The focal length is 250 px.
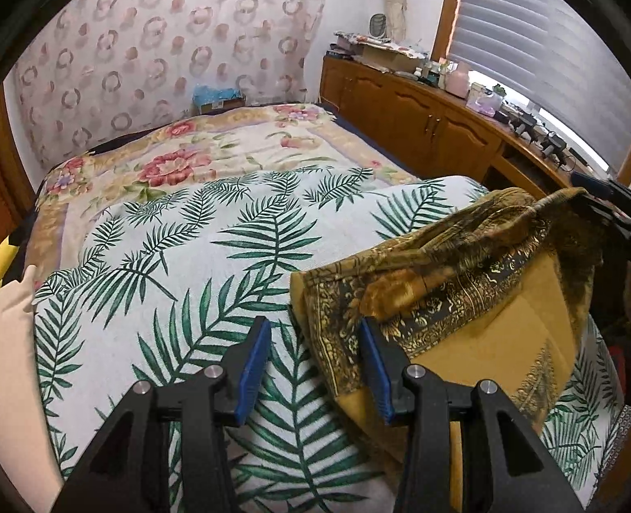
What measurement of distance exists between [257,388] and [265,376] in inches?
1.60

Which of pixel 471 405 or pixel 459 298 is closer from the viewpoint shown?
pixel 471 405

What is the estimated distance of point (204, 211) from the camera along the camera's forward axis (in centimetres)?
48.0

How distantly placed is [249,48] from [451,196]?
69.74 inches

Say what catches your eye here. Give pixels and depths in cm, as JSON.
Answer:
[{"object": "floral bedspread", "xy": [221, 150], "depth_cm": 79.3}, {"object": "mustard-and-gold patterned cloth", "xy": [461, 310], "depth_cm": 13.5}, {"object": "wooden cabinet", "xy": [421, 114], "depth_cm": 113.4}, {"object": "palm-leaf blanket", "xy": [188, 249], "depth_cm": 17.2}]

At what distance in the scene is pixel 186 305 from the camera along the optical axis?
14.5 cm

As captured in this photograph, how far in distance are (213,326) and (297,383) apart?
6.0 cm

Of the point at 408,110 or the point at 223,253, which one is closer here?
the point at 223,253

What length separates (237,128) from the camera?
2.984 ft

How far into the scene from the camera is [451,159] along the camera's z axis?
1.095 metres

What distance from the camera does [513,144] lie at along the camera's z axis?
77.3 centimetres

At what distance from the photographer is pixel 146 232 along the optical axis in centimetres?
40.0

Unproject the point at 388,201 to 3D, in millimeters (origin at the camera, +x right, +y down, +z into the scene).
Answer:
(72, -54, 237)

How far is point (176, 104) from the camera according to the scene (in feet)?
4.220

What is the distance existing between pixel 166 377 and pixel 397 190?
26.1cm

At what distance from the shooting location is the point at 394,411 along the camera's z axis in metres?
0.064

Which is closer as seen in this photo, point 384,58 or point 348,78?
point 384,58

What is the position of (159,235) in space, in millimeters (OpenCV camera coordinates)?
(-293, -40, 408)
